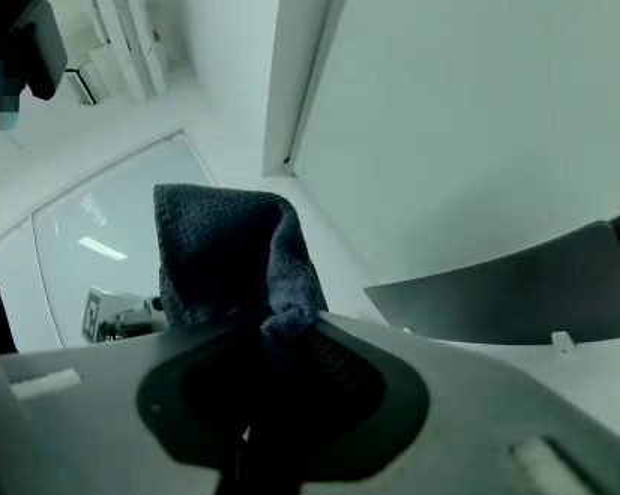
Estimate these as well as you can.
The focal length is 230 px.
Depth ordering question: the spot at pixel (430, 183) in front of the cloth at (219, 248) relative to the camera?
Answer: no
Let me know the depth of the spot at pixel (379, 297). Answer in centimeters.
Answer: ~85.7 centimeters
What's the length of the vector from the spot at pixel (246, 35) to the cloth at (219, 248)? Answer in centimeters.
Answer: ~82.6 centimeters
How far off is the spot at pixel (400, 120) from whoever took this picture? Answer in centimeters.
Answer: ~51.0 centimeters
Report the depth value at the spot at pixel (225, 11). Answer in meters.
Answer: ~0.515 meters
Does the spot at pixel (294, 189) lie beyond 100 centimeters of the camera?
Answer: yes
